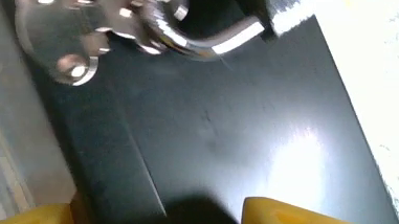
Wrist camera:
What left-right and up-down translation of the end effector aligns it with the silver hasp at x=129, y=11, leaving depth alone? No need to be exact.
Adjust 1 centimeter to the left and 5 centimeters up.
